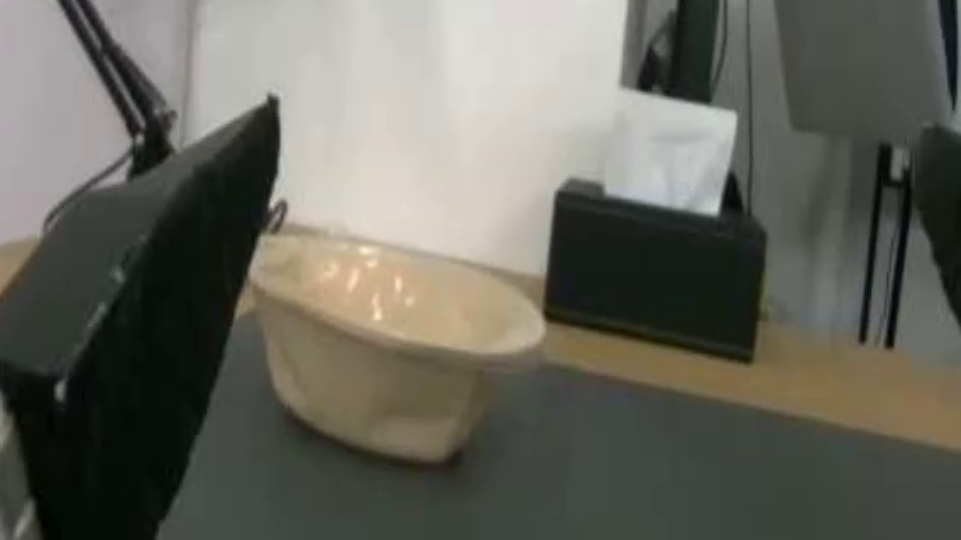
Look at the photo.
1. Figure out the length of the tissue box. Answer in cm.
19.8 centimeters
